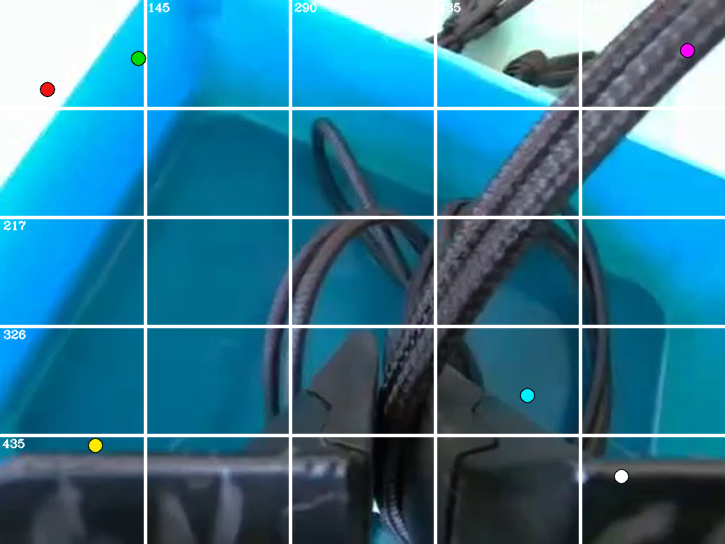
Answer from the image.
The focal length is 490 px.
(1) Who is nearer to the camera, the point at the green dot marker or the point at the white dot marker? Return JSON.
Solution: {"value": "point at the white dot marker"}
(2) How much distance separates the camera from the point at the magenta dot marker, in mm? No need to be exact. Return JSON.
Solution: {"value_mm": 54}
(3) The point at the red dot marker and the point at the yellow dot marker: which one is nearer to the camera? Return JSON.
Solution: {"value": "point at the yellow dot marker"}
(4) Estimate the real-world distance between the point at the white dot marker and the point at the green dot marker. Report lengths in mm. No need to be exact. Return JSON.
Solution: {"value_mm": 188}
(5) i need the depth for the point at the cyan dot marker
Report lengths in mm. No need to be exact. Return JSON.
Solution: {"value_mm": 204}
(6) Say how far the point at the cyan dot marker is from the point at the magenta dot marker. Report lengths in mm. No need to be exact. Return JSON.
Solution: {"value_mm": 170}
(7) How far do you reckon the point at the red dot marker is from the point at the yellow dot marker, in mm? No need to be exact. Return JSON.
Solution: {"value_mm": 155}
